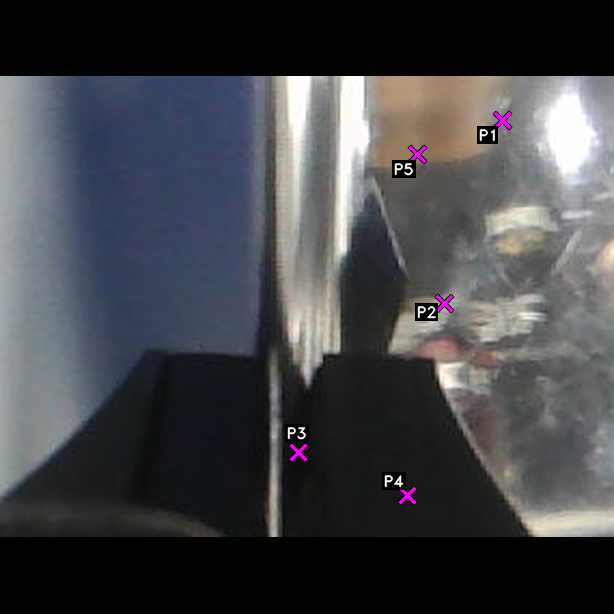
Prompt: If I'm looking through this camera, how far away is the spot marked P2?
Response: 18.0 cm

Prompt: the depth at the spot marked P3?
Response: 10.1 cm

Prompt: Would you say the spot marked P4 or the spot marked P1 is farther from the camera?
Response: The spot marked P1

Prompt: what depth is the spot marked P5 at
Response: 17.1 cm

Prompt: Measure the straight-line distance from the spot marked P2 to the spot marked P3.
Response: 8.4 cm

